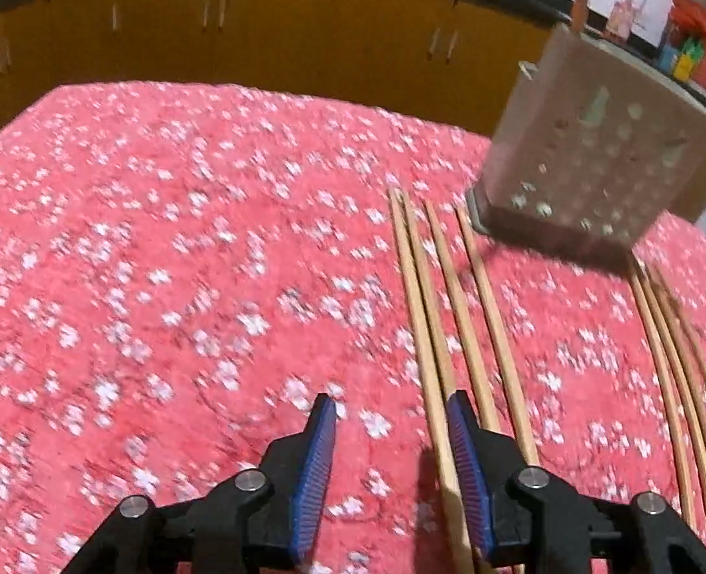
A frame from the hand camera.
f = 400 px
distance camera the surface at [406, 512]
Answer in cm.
Somewhere near 13.0 centimetres.
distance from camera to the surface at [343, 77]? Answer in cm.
Close to 122.5 centimetres.
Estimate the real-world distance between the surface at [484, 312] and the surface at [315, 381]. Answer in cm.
roughly 9.9 centimetres
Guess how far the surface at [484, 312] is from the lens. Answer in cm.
20.4 centimetres, roughly.
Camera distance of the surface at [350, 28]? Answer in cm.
I'd say 108.9 centimetres.
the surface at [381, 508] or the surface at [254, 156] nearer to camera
I'd say the surface at [381, 508].
